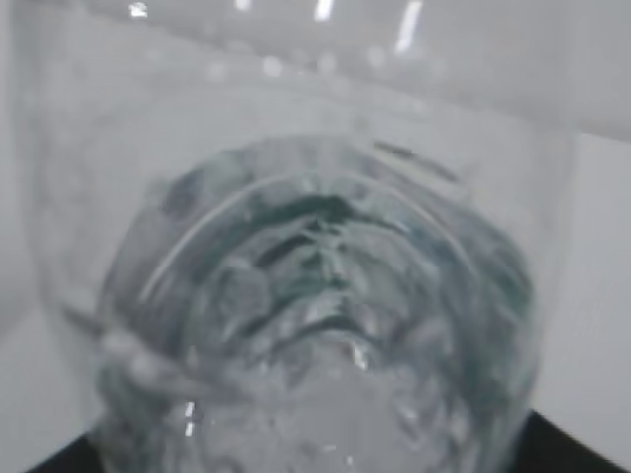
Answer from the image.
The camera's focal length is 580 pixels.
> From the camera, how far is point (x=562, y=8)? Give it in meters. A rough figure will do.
approx. 0.37m
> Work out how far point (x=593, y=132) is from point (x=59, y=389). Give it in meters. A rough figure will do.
approx. 0.38m
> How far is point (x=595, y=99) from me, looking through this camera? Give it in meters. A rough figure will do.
approx. 0.40m
